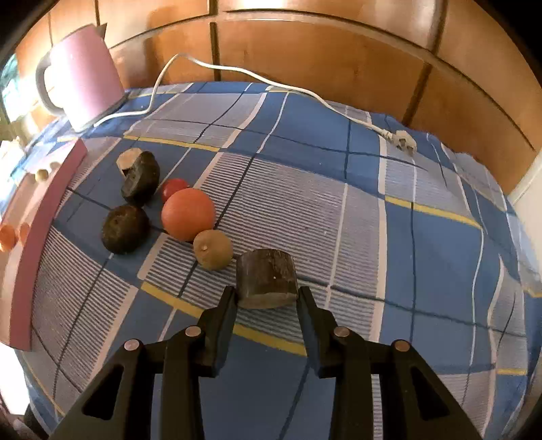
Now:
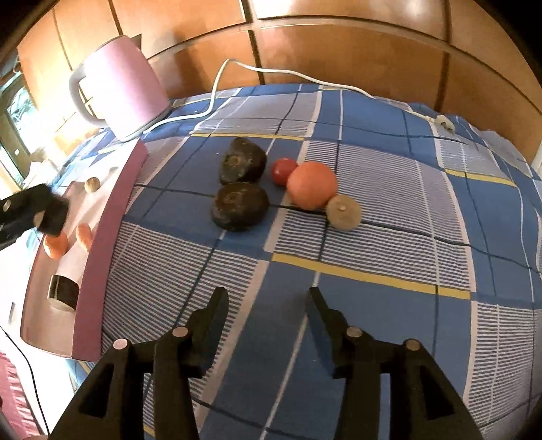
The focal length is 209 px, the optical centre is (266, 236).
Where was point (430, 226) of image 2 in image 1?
[332, 271]
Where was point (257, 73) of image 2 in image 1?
[210, 69]
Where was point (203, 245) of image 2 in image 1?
[97, 262]
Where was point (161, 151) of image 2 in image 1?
[98, 151]
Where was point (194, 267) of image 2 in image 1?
[88, 282]
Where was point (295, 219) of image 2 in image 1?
[171, 248]
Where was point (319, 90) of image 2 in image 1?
[265, 92]
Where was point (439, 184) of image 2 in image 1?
[368, 217]
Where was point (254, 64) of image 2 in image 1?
[210, 59]
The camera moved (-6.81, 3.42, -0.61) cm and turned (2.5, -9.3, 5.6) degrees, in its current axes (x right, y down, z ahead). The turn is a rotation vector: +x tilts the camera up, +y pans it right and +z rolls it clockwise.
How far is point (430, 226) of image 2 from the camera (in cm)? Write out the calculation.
Same point in image 1: (332, 271)
Lens distortion: too large to triangulate
Estimated depth ≈ 13.7 cm
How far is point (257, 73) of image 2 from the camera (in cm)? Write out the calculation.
Same point in image 1: (210, 69)
Lens distortion: too large to triangulate
Estimated depth ≈ 35.0 cm
